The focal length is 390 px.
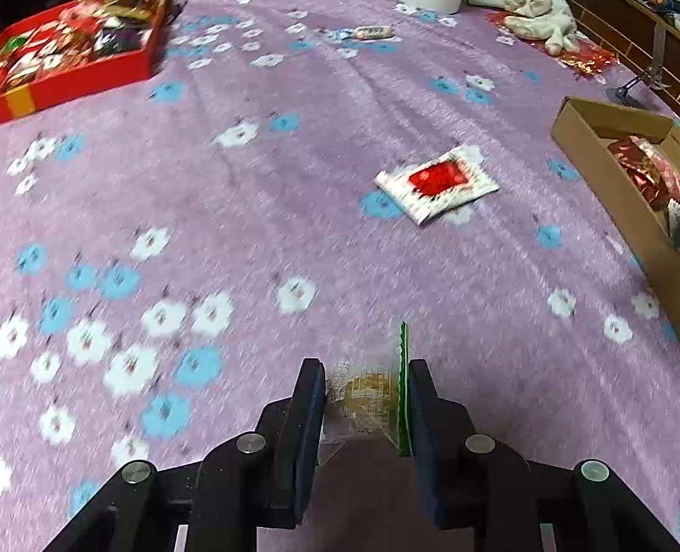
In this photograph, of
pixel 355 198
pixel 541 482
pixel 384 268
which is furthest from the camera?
pixel 355 198

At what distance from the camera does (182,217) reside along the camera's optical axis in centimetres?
19.5

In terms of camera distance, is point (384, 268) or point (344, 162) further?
point (344, 162)

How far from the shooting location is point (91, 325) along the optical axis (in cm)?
15.8

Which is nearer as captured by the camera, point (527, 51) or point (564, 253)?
point (564, 253)

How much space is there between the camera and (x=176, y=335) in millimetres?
161

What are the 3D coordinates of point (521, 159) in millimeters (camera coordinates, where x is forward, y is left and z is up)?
(249, -132, 85)

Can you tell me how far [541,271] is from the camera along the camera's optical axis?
0.197 metres

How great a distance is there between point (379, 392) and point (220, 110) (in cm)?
22.3

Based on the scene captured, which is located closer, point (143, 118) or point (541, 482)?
point (541, 482)

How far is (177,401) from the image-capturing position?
0.146 meters

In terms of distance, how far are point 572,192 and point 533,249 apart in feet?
0.261

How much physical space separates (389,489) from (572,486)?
8.9cm

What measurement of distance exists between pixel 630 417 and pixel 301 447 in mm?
183

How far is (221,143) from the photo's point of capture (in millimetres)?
227

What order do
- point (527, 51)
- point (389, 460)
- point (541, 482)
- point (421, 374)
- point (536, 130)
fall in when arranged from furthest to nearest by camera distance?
point (527, 51), point (536, 130), point (389, 460), point (421, 374), point (541, 482)

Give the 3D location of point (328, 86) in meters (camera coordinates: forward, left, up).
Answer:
(0.266, 0.010, 0.143)

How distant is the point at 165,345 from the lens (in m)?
0.158

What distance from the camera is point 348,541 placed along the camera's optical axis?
0.122 m

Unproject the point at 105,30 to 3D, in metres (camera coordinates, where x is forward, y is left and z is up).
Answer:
(0.284, 0.252, 0.254)

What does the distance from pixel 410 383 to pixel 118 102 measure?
0.295 m

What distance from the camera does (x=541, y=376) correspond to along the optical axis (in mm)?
165

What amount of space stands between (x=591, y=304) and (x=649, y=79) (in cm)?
34.1
